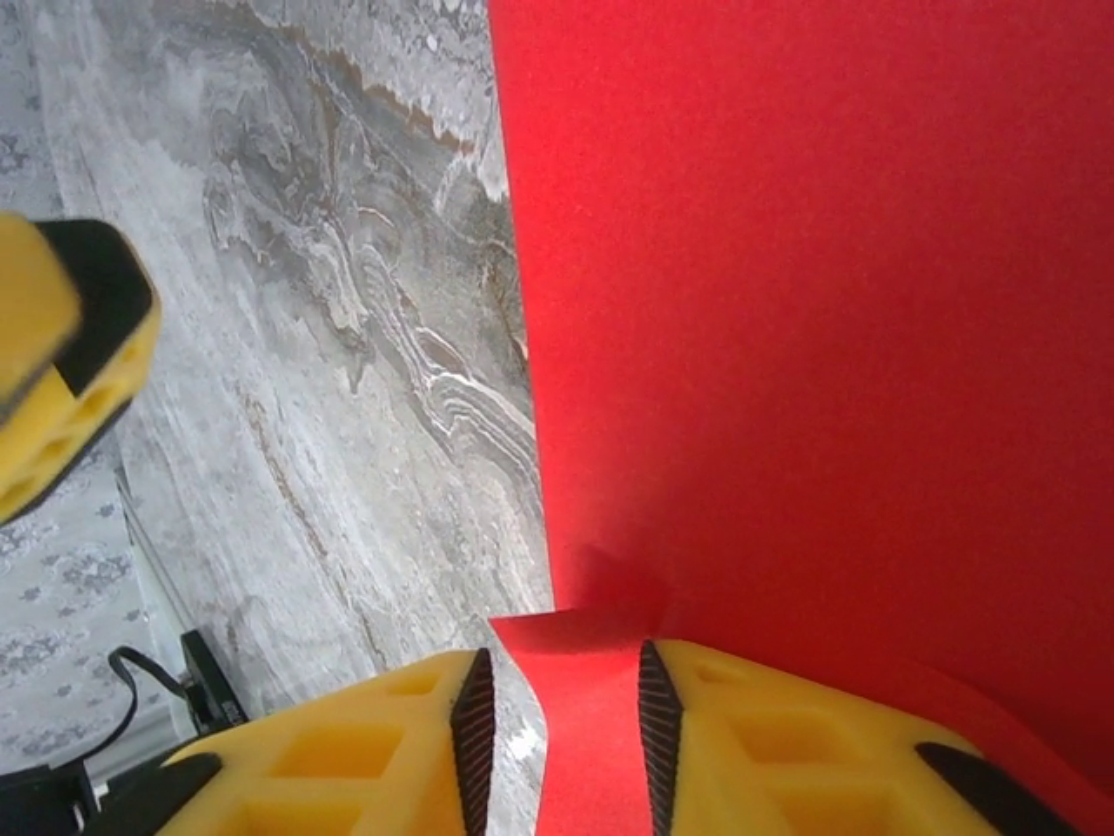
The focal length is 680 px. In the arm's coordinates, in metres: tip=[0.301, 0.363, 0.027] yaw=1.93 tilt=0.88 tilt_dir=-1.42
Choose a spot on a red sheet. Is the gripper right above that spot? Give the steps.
Red sheet: at (813, 227)
Going straight down, the gripper lands at: (605, 654)
Gap right in the image ≈ 0.026 m
Gap up in the image ≈ 0.059 m
Image right, in the arm's axes = (cos(yaw), sin(yaw)) = (cos(1.93), sin(1.93)) = (-0.352, 0.936)
Image up, in the arm's axes = (-sin(yaw), cos(yaw)) = (-0.936, -0.352)
Move = gap right * image right + gap up * image up = 0.026 * (-0.352, 0.936) + 0.059 * (-0.936, -0.352) = (-0.064, 0.004) m
New position = tip + move = (0.301, 0.363) + (-0.064, 0.004) = (0.237, 0.367) m
Distance to move = sqrt((-0.064)^2 + 0.004^2) = 0.064 m
Lined up (within 0.02 m)? 0.064 >= 0.02, so no
